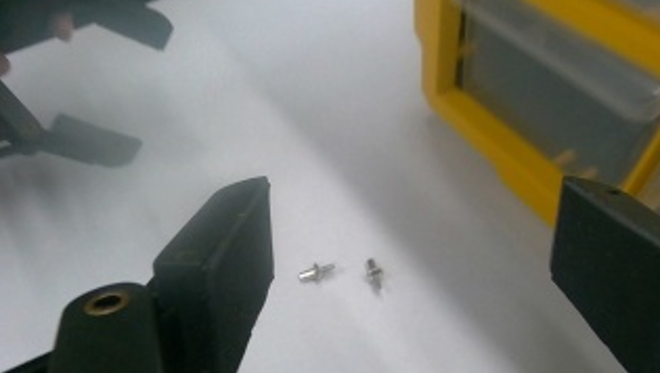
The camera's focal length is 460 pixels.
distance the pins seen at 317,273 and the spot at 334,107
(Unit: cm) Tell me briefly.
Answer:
The distance is about 12.7 cm.
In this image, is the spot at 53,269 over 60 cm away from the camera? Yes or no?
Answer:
no
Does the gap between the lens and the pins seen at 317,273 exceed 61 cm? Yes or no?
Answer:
no
